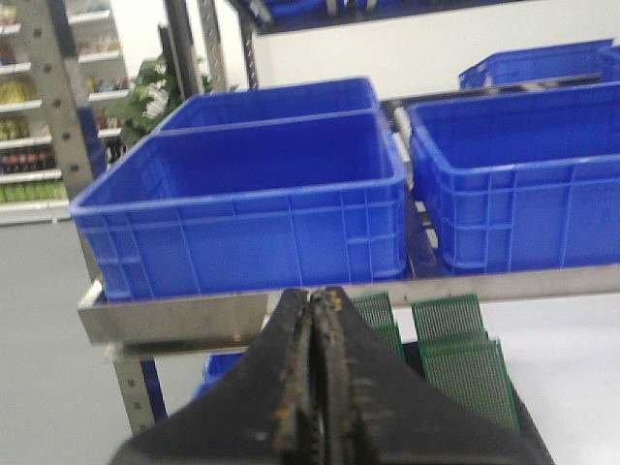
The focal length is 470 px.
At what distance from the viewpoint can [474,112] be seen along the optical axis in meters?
0.82

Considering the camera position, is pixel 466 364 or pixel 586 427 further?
pixel 586 427

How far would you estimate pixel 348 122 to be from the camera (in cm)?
83.4

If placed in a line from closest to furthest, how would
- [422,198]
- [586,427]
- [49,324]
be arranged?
[586,427]
[422,198]
[49,324]

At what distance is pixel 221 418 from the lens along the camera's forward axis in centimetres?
6.3

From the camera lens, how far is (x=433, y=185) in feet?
2.11

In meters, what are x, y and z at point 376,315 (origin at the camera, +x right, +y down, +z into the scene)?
(0.065, 0.103, 0.470)

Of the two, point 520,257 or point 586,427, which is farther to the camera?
point 520,257

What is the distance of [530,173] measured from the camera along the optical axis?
21.64 inches

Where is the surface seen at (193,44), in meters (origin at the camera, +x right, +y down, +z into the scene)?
(-0.322, -0.457, 1.308)

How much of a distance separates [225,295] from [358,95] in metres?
0.66

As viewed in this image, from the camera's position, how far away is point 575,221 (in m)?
0.58

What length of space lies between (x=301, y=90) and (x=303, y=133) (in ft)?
1.04

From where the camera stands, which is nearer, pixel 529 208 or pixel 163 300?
pixel 529 208

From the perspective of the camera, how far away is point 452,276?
0.61 m

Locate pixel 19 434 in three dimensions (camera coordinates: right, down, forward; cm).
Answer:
(-95.8, 73.5, 157.0)

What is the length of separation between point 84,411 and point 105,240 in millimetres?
1321

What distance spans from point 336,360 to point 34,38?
0.73m

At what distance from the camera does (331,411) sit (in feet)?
0.28

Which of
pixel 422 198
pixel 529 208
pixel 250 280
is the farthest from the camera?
pixel 422 198

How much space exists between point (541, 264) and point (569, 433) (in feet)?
0.82

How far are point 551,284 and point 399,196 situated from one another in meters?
0.23

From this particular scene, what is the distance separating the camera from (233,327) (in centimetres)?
65.5
